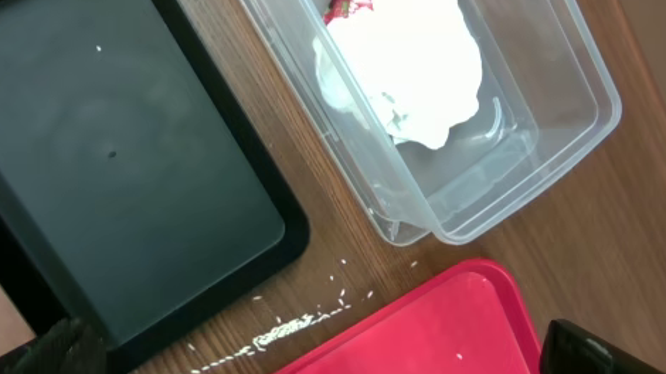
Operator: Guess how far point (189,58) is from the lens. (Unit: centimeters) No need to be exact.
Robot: about 34 cm
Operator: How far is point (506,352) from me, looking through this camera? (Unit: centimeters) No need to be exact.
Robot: about 44 cm
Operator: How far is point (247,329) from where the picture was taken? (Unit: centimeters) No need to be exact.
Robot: about 36 cm
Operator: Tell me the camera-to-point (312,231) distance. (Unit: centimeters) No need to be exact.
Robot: about 38 cm
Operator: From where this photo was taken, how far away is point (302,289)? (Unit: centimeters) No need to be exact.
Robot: about 38 cm
